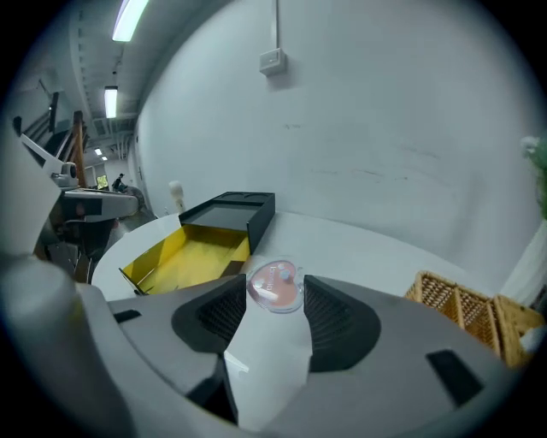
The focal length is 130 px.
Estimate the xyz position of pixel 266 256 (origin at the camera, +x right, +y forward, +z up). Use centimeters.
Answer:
(-1.8, 28.0, -9.0)

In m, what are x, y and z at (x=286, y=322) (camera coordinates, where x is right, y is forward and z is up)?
(0.017, 0.152, -0.149)

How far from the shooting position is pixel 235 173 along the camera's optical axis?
0.608 m

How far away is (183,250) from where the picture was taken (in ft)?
0.926

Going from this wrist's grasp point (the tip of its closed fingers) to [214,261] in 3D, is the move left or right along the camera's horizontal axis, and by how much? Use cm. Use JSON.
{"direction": "left", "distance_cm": 12.3}

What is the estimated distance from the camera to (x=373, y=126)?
0.275 meters

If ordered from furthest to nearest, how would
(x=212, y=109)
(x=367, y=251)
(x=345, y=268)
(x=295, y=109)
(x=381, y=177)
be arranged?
(x=212, y=109) > (x=295, y=109) > (x=381, y=177) > (x=367, y=251) > (x=345, y=268)

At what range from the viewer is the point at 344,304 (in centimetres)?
5.9

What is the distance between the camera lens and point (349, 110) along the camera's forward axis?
29.3cm

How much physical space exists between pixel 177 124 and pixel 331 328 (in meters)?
1.379

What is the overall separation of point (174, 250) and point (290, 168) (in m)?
0.446

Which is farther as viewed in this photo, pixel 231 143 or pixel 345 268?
pixel 231 143

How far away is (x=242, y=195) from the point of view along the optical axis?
0.467m

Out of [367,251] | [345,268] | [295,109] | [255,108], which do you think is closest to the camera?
[345,268]

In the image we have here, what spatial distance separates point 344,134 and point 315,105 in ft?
0.444

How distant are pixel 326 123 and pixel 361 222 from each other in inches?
13.53

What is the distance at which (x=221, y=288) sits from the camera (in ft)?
0.258

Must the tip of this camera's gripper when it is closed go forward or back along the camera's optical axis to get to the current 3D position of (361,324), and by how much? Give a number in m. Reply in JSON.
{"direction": "back", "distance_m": 0.064}

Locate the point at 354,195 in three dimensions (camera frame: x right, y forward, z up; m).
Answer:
(0.257, 0.376, 0.066)

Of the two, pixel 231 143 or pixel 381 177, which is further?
pixel 231 143

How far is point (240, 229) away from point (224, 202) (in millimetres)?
200

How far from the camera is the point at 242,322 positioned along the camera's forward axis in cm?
15.0

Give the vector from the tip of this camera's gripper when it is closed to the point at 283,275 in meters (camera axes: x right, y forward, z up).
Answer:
(0.015, 0.007, -0.003)

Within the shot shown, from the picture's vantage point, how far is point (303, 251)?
293 millimetres

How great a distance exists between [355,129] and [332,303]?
0.444m

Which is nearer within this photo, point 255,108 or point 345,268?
point 345,268

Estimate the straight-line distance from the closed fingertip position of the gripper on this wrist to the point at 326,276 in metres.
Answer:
0.168
